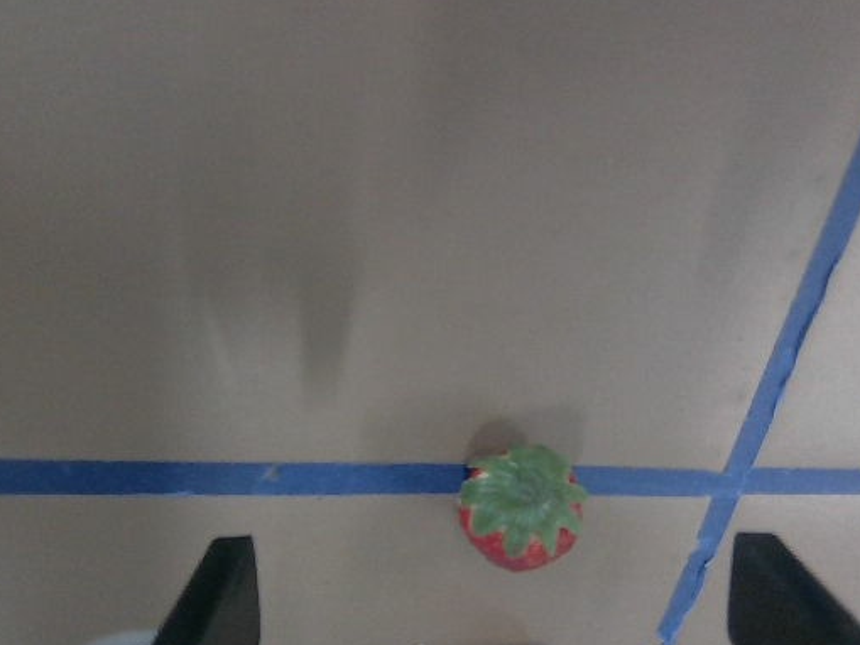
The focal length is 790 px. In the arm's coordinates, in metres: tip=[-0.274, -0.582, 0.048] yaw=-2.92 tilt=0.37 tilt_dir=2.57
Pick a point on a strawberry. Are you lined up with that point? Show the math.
Strawberry: at (519, 502)
Spot straight below the gripper: (429, 429)
Offset right in the picture ≈ 0.016 m
Offset up in the picture ≈ -0.010 m
Picture right, in the arm's axes = (cos(yaw), sin(yaw)) = (cos(-2.92), sin(-2.92)) = (-0.976, -0.220)
Picture up, in the arm's axes = (-sin(yaw), cos(yaw)) = (0.220, -0.976)
Move = offset right * picture right + offset up * picture up = 0.016 * (-0.976, -0.220) + (-0.010) * (0.220, -0.976) = (-0.018, 0.006) m
Goal = tip + move = (-0.274, -0.582) + (-0.018, 0.006) = (-0.292, -0.576) m
Length of the move = sqrt((-0.018)^2 + 0.006^2) = 0.019 m
Lined up (within 0.02 m)? 0.019 < 0.02, so yes
